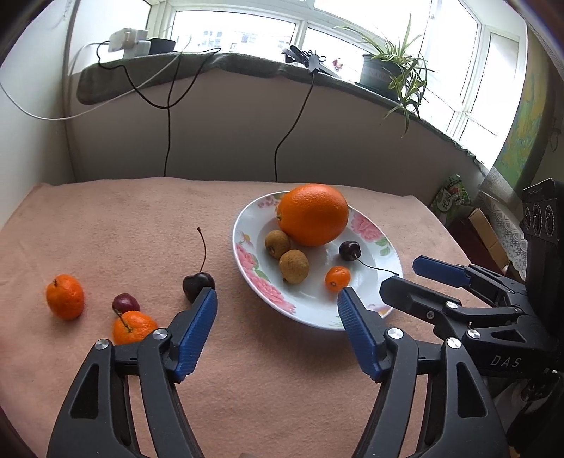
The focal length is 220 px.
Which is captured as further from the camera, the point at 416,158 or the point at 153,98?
the point at 416,158

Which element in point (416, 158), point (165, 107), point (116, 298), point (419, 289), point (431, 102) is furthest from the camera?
point (431, 102)

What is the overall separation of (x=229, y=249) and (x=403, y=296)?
16.4 cm

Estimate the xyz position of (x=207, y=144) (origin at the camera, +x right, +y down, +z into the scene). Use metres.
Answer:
(-0.139, -0.178, 0.386)

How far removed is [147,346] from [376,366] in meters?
0.09

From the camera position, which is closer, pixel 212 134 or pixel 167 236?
pixel 167 236

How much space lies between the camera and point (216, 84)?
1.025 ft

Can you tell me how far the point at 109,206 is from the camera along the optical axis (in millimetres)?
218

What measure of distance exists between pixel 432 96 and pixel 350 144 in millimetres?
1501

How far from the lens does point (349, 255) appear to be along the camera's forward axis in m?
0.22

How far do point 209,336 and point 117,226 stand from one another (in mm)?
164

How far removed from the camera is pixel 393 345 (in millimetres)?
67

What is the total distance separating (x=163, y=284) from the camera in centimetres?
17.0

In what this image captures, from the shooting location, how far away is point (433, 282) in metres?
0.24

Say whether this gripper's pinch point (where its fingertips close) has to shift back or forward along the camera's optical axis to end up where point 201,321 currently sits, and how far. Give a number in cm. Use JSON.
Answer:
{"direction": "back", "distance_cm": 4.2}

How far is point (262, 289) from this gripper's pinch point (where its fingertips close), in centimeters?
3.0

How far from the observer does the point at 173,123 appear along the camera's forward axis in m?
0.34

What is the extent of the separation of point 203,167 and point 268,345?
37.8 centimetres

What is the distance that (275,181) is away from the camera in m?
0.48

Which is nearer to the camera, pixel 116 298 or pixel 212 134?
pixel 116 298

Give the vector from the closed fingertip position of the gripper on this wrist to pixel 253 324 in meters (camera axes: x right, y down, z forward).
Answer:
(-0.020, 0.038, 0.034)

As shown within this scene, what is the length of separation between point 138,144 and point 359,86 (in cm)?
48.7

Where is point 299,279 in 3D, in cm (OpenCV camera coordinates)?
(1.9, 4.0, 18.9)

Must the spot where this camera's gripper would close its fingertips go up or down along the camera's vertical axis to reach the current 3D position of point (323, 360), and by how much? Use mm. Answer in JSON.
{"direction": "down", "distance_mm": 65}

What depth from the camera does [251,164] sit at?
1.444ft

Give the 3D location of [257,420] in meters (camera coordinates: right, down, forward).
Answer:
(-0.014, 0.126, 0.106)

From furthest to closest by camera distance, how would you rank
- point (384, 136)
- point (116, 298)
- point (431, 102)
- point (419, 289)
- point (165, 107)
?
point (431, 102), point (384, 136), point (165, 107), point (116, 298), point (419, 289)
